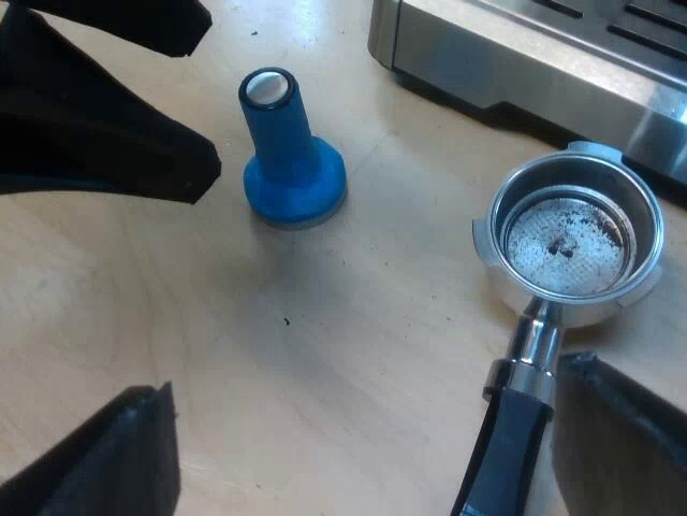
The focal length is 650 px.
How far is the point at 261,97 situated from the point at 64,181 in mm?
101

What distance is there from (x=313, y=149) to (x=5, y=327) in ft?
0.543

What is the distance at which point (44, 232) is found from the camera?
334mm

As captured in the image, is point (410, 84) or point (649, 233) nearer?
point (649, 233)

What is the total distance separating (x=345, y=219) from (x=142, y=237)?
10.1cm

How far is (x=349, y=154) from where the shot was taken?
0.339 metres

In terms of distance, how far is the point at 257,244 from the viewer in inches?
12.50

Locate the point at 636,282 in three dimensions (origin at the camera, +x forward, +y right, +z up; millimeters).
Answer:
(219, 94, -4)

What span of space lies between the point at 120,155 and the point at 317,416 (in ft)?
0.441

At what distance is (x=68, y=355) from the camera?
0.298m

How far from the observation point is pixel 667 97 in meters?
0.268

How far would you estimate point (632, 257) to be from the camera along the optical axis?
0.237 metres

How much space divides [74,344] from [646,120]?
0.874 ft

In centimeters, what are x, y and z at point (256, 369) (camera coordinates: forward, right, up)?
(28.5, -4.2, -4.3)

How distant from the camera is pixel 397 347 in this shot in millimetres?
284

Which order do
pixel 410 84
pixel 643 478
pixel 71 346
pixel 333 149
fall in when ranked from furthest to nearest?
pixel 410 84 → pixel 333 149 → pixel 71 346 → pixel 643 478

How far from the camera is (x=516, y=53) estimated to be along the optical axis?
0.292 m

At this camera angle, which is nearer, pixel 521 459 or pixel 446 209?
pixel 521 459

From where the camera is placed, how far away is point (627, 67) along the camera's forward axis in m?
0.276

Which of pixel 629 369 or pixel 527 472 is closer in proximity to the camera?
pixel 527 472

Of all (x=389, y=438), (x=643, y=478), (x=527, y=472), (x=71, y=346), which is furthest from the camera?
(x=71, y=346)

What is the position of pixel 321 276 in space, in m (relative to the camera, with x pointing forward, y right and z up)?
(0.305, -0.015, -0.003)

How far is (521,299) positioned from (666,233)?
10.5 cm
